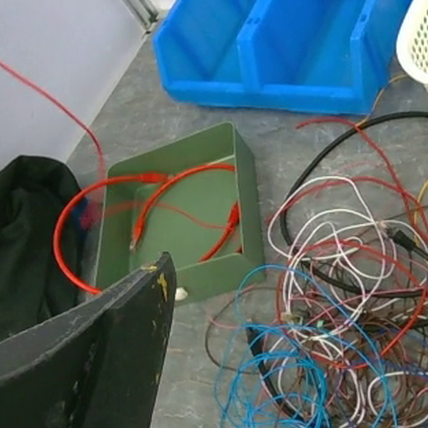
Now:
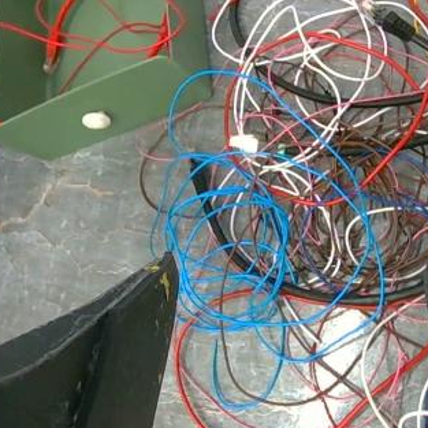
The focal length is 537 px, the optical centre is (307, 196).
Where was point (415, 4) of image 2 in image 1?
[415, 224]
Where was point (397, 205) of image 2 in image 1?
[405, 370]
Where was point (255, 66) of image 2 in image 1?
[300, 260]
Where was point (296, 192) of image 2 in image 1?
[330, 357]
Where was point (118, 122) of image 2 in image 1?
[191, 295]
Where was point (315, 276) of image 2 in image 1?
[344, 423]
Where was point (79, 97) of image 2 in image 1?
hidden
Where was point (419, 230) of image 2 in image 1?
[421, 389]
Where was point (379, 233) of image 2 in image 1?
[392, 390]
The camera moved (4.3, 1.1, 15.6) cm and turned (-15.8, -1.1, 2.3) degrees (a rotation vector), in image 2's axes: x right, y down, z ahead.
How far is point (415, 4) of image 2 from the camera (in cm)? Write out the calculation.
In image 1: (415, 224)
Lens distortion: small
Without the rotation = (415, 224) rotated by (15.8, 1.1, -2.3) degrees = (427, 69)
Shift in y = 69 - 4 = 65 px
Pixels from centre = 69 - 196 = -127 px
Depth = (focal length * move down - pixels from centre * move ahead) / shift = (537 * 1.1 - (-127) * 15.6) / 65 = (590.7 - (-1981.2)) / 65 = 2571.9 / 65 = 39.6 cm
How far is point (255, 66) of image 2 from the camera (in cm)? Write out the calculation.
In image 1: (300, 260)
Lens distortion: small
Without the rotation = (300, 260) rotated by (15.8, 1.1, -2.3) degrees = (310, 111)
Shift in x = 310 - 255 = 55 px
Pixels from centre = 310 - 307 = 3 px
Depth = (focal length * move right - pixels from centre * move ahead) / shift = (537 * 4.3 - 3 * 15.6) / 55 = (2309.1 - 46.8) / 55 = 2262.3 / 55 = 41.1 cm
